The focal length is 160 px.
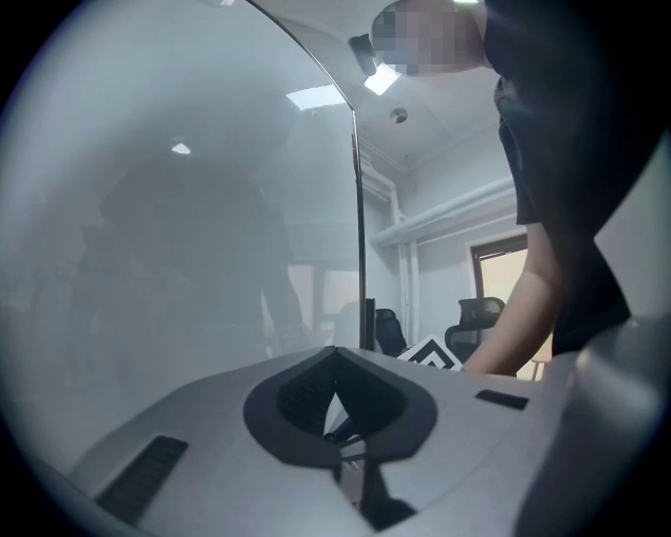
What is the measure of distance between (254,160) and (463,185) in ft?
7.30

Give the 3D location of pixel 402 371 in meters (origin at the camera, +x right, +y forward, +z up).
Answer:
(0.034, 0.069, -0.052)

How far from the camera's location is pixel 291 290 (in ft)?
0.56

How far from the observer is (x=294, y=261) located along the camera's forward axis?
17.7 cm

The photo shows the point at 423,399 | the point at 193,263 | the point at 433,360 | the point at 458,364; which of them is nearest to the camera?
the point at 423,399

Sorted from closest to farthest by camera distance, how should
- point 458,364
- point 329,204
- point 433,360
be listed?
point 458,364 < point 433,360 < point 329,204

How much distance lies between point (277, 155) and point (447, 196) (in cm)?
216.9

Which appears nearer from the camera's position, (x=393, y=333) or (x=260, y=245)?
(x=260, y=245)

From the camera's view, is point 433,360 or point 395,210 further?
point 395,210

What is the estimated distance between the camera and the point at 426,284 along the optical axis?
75.47 inches

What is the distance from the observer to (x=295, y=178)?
184 millimetres

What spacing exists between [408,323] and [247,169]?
7.309 ft

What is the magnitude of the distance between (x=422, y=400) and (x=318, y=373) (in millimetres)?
59

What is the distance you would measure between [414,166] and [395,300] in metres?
2.02

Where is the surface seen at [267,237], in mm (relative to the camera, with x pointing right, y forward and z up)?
(-69, 154, 32)

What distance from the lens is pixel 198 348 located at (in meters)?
0.10

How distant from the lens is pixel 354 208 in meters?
0.29

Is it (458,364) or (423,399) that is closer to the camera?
(423,399)

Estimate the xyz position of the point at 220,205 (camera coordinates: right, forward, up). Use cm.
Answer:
(-10.3, 11.9, 5.6)

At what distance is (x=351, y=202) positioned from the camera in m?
0.28

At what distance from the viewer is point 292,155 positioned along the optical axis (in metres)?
0.18

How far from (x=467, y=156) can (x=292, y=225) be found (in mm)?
2451

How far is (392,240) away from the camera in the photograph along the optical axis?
2055mm
